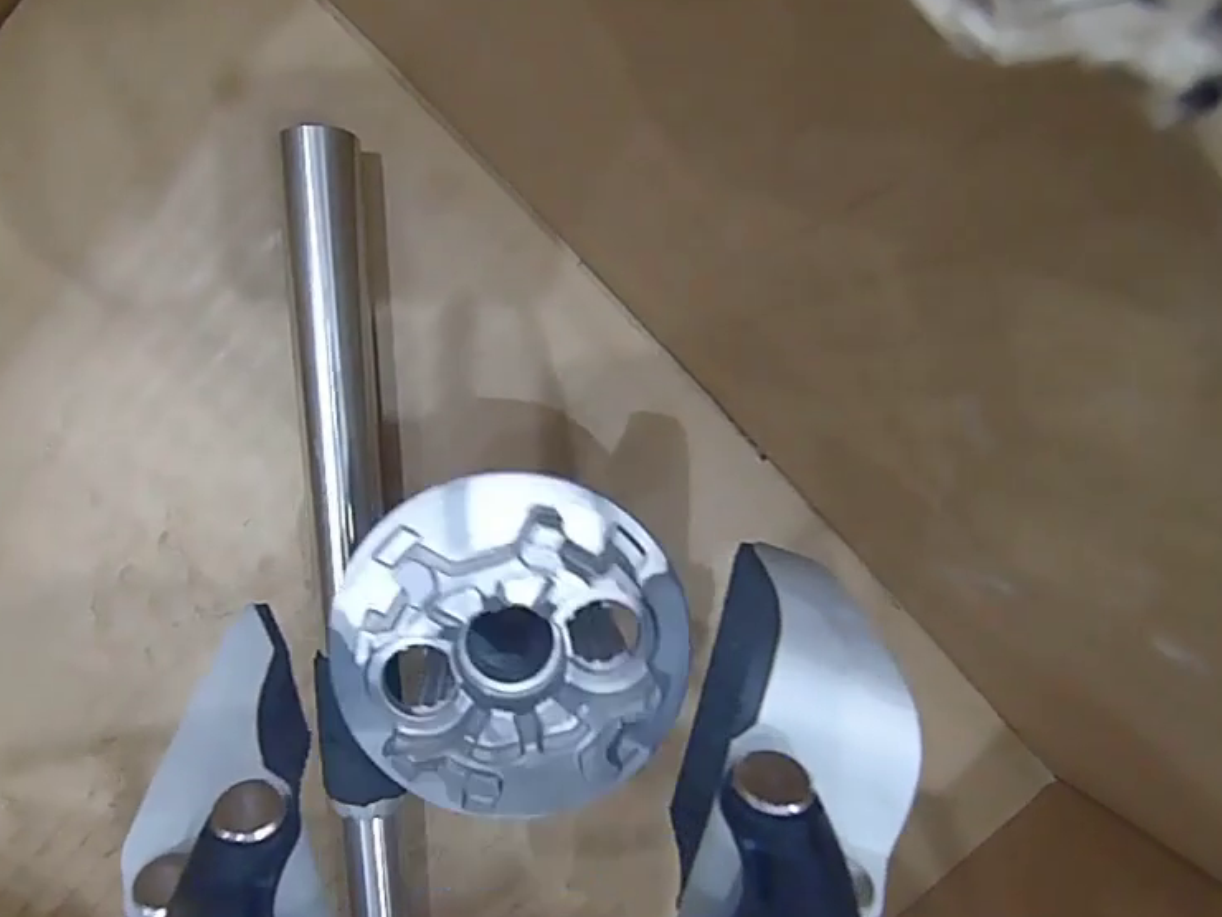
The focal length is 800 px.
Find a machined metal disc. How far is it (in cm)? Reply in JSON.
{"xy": [507, 663], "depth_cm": 12.9}
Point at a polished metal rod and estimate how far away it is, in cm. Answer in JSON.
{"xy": [329, 359], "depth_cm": 15.2}
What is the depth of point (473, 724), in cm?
12.8
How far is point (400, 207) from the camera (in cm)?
16.1
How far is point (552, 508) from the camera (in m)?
0.118
